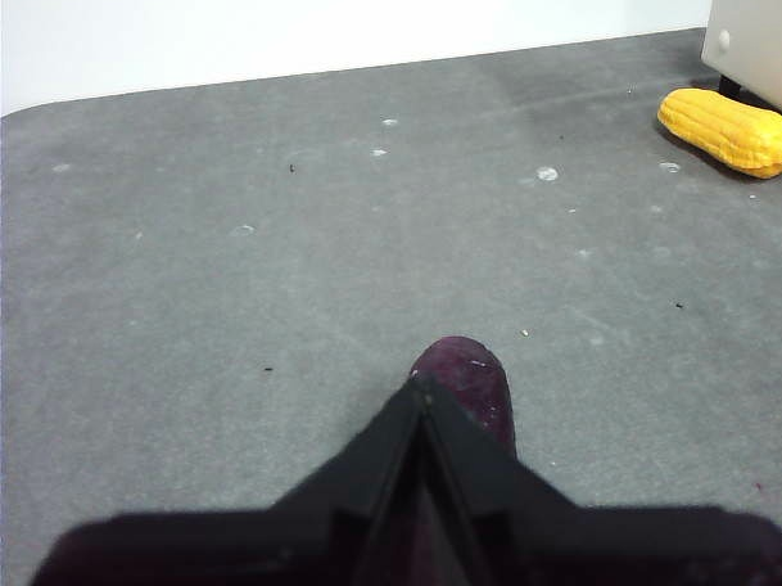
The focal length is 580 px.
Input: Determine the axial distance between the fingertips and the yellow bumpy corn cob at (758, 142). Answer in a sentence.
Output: Counting only the direction the gripper points, the yellow bumpy corn cob at (758, 142) is ahead of the jaw tips by 29.7 cm.
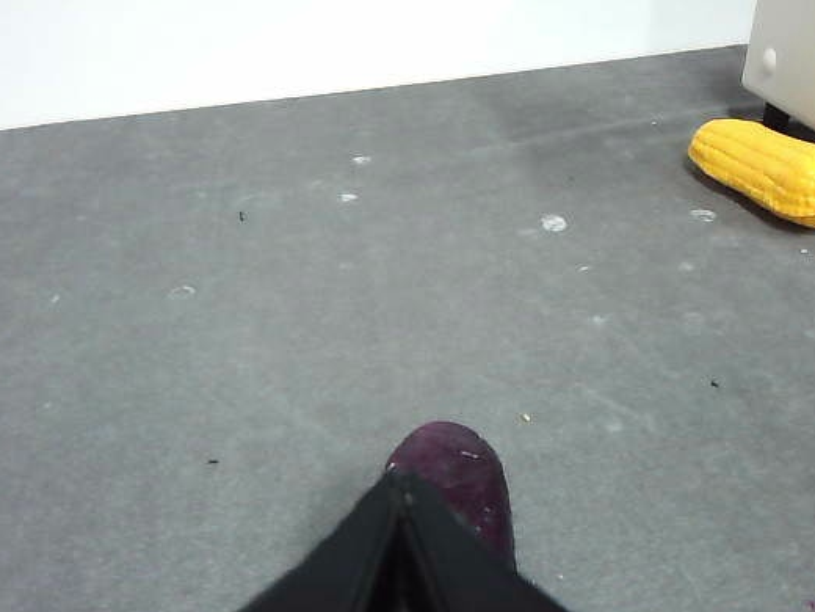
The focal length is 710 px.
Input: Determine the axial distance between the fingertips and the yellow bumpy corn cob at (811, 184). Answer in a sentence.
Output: Counting only the direction the gripper points, the yellow bumpy corn cob at (811, 184) is ahead of the jaw tips by 29.7 cm.
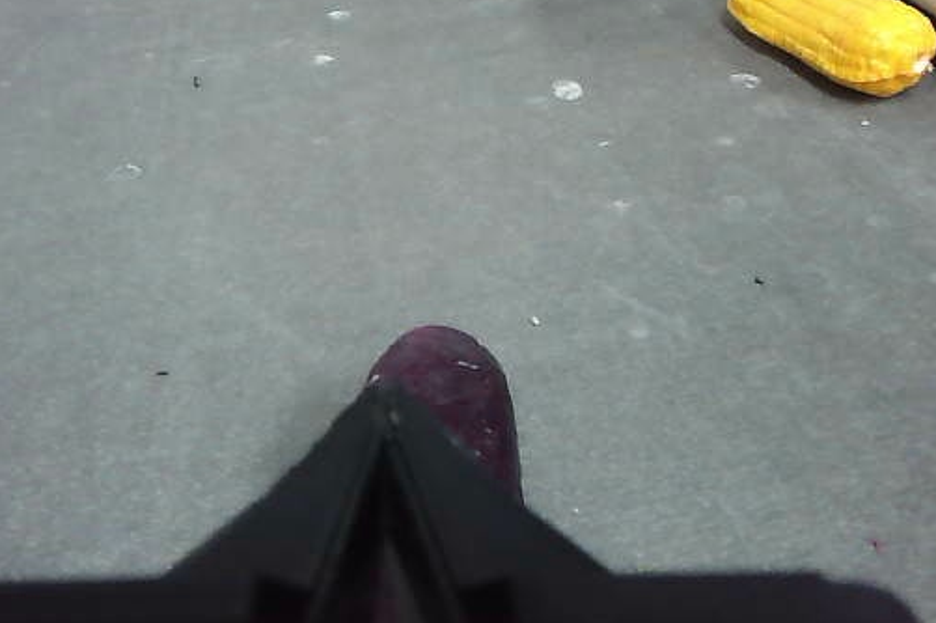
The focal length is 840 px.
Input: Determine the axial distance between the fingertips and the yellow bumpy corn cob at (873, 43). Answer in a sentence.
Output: Counting only the direction the gripper points, the yellow bumpy corn cob at (873, 43) is ahead of the jaw tips by 29.7 cm.
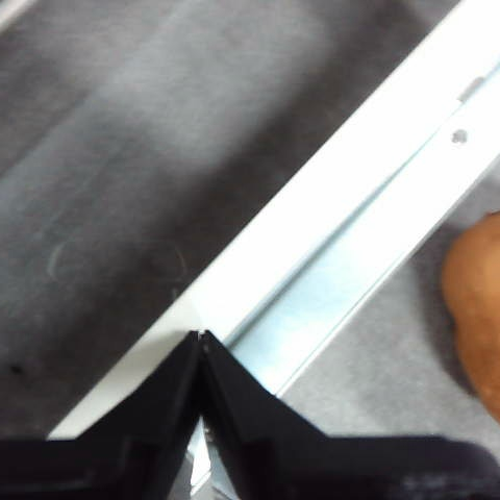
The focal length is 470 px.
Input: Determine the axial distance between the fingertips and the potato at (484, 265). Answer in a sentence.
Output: Counting only the direction the gripper points, the potato at (484, 265) is ahead of the jaw tips by 4.9 cm.
